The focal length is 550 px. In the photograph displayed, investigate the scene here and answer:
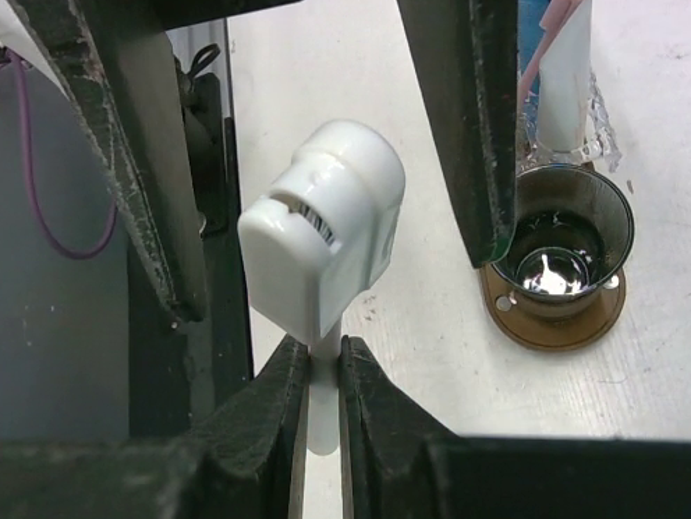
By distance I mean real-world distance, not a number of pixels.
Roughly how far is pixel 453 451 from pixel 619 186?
1.554 feet

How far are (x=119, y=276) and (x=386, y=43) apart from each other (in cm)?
37.4

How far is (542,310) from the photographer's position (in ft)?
1.186

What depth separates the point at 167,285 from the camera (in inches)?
3.63

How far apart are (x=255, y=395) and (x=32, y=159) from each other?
28.68 inches

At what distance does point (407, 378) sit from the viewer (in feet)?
1.481

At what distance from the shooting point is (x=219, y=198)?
1.866 ft

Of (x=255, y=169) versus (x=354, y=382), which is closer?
(x=354, y=382)

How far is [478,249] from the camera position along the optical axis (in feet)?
0.324

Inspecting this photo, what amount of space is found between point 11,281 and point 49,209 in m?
0.095

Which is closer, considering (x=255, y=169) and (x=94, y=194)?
(x=255, y=169)

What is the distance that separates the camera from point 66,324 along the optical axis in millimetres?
589

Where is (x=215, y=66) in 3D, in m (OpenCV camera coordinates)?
(-0.151, -0.224, 0.641)

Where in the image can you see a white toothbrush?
(322, 237)

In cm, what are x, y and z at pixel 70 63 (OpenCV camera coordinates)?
(-4.1, -2.9, 8.2)

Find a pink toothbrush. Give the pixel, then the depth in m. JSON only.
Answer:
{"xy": [555, 18], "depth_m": 0.302}

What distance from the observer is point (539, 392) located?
1.364 ft

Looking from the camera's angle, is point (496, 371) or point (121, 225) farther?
point (121, 225)

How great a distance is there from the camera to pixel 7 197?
2.265ft
